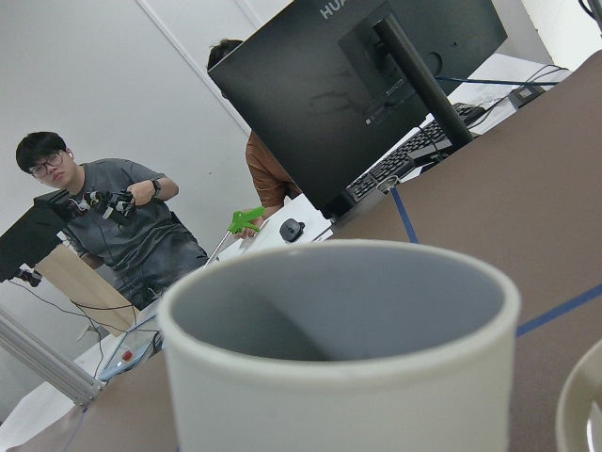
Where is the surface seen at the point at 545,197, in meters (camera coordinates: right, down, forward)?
(0.271, -0.030, 0.484)

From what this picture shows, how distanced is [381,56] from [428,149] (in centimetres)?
21.3

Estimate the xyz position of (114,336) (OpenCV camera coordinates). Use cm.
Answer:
(-73.4, 43.8, 169.9)

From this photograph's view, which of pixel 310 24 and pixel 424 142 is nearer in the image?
pixel 310 24

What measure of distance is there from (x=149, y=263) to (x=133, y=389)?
1120 mm

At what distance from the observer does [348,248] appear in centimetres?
13.9

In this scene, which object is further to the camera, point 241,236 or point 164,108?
point 164,108

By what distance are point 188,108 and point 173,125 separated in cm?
14.2

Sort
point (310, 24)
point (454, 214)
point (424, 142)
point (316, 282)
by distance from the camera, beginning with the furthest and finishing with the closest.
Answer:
point (424, 142)
point (310, 24)
point (454, 214)
point (316, 282)

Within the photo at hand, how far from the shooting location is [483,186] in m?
0.580

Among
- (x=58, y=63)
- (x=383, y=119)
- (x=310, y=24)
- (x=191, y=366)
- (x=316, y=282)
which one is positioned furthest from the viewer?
(x=58, y=63)

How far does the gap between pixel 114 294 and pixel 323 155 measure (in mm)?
1234

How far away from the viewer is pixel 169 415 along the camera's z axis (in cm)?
68.0

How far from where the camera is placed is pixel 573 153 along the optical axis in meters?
0.509

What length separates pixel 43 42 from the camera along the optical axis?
2430 millimetres

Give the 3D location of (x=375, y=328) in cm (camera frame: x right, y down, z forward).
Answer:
(2.4, 3.4, 14.2)

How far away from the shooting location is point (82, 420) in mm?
919

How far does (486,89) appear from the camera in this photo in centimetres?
106.7

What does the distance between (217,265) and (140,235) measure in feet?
6.373

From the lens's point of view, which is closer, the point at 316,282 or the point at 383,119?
the point at 316,282

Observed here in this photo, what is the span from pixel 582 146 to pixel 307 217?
834 mm

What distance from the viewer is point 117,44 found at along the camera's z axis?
244.0 cm

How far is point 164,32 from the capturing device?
241.0 cm
